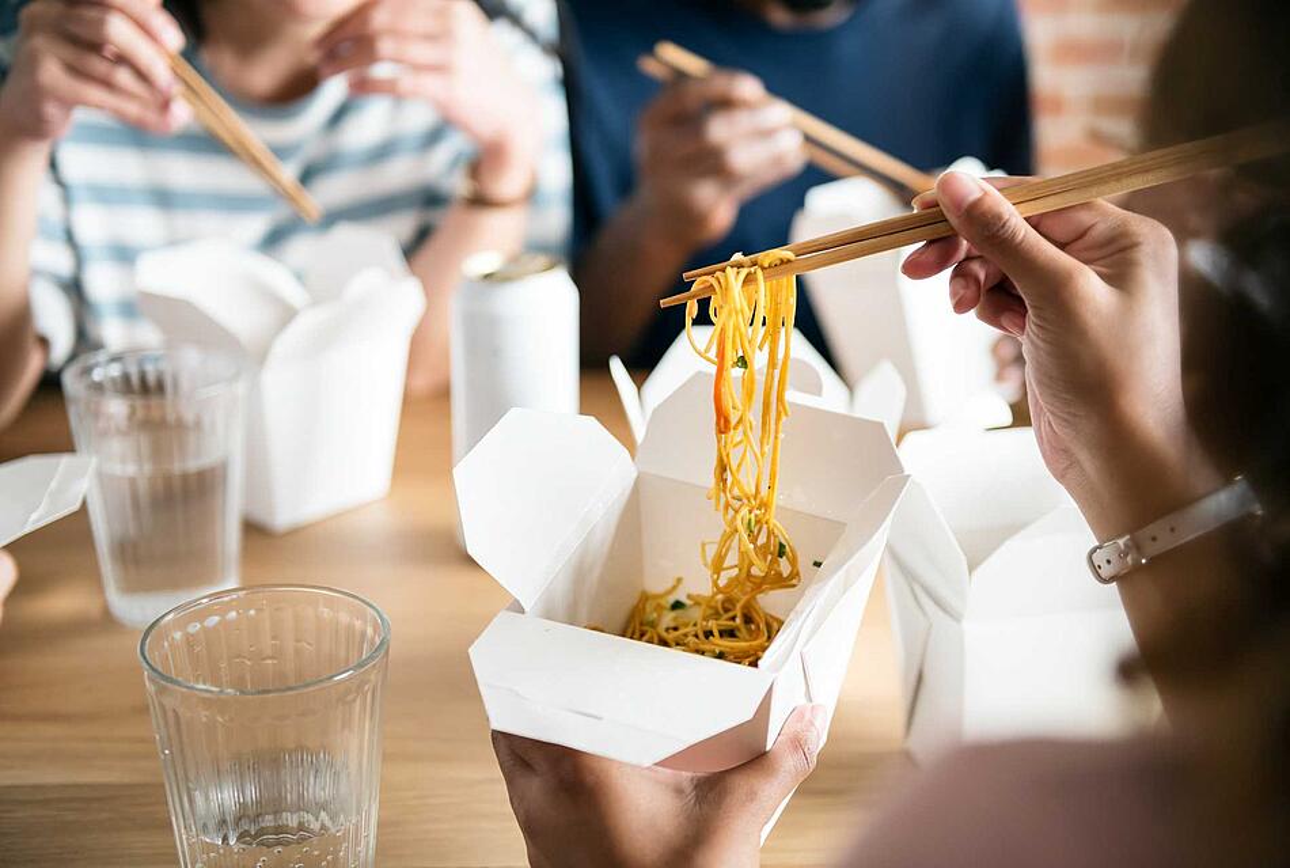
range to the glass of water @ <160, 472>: 31.0 inches
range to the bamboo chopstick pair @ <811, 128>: 43.3 inches
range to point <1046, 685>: 26.8 inches
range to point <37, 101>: 38.1 inches
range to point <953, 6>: 58.0 inches
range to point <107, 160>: 45.3 inches
